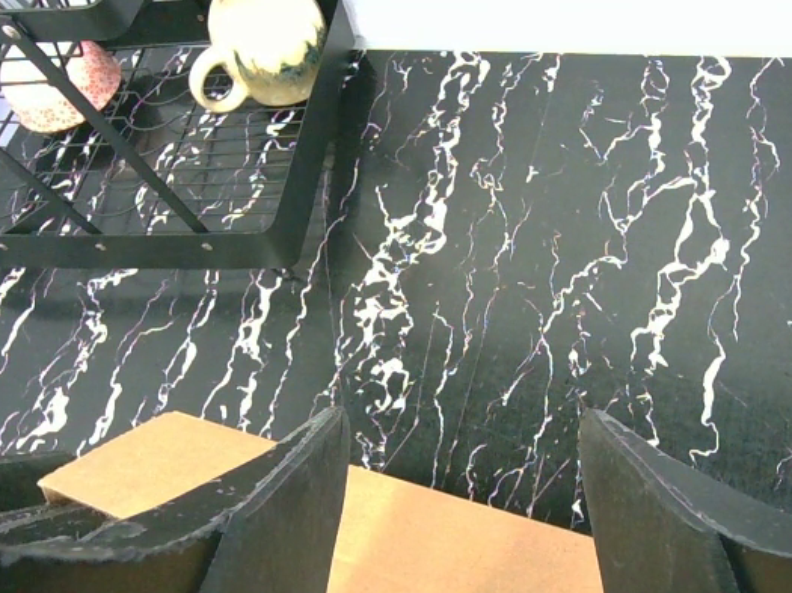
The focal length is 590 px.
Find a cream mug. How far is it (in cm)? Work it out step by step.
Pixel: (258, 39)
Opposite edges: (210, 46), (323, 46)
Apparent size = 323 - 210 = 113 px
True size ≈ 9.5 cm
Depth = focal length * true size / apparent size = 590 * 9.5 / 113 = 49.6 cm
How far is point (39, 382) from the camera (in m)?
0.517
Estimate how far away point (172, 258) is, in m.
0.478
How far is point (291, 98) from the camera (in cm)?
54.5
